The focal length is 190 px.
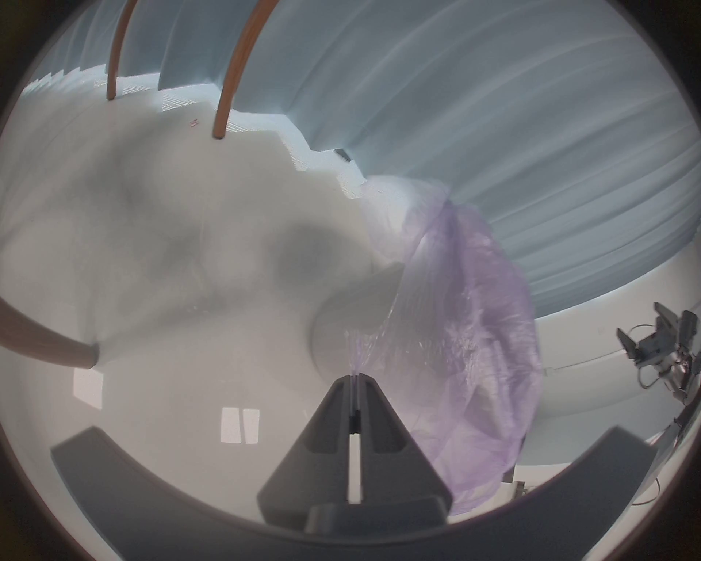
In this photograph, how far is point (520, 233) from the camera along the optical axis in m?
0.587

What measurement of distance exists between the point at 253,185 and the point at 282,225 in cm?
9.6

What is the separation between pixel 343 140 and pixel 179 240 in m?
0.438

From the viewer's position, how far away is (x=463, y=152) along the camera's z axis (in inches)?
15.95

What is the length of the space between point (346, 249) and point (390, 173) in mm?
281

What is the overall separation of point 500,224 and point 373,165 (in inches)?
21.88

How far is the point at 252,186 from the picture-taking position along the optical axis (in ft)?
0.970

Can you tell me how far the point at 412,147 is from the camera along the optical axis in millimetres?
387

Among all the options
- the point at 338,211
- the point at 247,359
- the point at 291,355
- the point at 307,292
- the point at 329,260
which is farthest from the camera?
the point at 338,211

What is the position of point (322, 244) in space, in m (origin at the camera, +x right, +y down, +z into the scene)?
(-0.053, -0.069, 0.355)

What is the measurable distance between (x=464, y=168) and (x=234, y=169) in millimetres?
552

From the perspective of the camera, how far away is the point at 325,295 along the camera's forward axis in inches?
12.70

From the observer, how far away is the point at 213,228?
235 millimetres

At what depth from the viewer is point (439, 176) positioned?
47.3 centimetres

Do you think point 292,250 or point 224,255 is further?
point 292,250

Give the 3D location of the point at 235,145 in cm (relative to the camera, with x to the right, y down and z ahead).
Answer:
(-23.1, -27.5, 29.4)

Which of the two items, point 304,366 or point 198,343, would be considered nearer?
point 198,343

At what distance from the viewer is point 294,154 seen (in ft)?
1.271

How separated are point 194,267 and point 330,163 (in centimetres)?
42.2

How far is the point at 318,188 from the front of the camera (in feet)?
1.315

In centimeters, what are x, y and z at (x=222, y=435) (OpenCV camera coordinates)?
(-15.1, 18.3, 15.8)

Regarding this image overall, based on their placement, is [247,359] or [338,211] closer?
[247,359]

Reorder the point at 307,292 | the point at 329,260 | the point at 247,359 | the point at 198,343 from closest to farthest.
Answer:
the point at 198,343 < the point at 247,359 < the point at 307,292 < the point at 329,260
